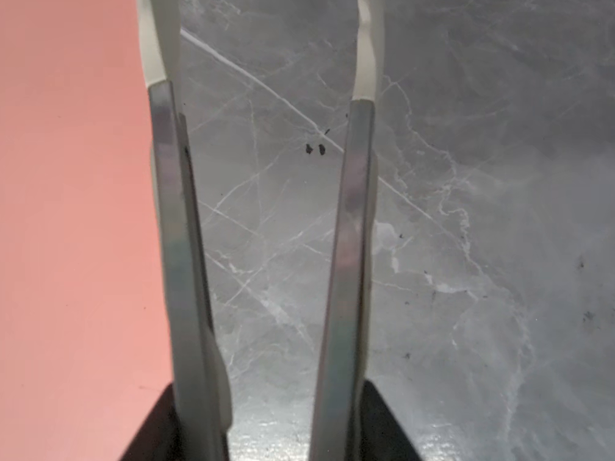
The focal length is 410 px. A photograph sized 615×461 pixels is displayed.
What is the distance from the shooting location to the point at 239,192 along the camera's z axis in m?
0.24

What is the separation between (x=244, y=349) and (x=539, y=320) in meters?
0.16

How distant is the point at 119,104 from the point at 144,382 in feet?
0.51

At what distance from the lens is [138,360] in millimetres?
242

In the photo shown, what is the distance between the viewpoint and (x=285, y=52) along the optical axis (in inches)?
9.22

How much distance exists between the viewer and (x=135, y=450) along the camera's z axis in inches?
2.95

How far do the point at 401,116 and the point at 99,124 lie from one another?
0.595 feet

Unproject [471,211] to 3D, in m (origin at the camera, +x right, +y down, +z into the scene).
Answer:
(0.088, -0.011, 0.234)

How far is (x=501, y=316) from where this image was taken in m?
0.24

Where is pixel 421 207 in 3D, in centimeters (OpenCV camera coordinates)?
(6.2, -1.3, 23.5)

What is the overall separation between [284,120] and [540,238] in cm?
14.9

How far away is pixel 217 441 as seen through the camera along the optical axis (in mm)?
82

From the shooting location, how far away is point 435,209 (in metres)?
0.23

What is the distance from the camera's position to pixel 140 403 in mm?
243

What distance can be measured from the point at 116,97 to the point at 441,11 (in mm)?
198

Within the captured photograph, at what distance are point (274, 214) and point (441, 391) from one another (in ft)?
0.41

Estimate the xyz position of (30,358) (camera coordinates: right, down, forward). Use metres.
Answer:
(-0.167, 0.072, 0.245)

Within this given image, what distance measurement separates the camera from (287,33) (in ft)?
0.77
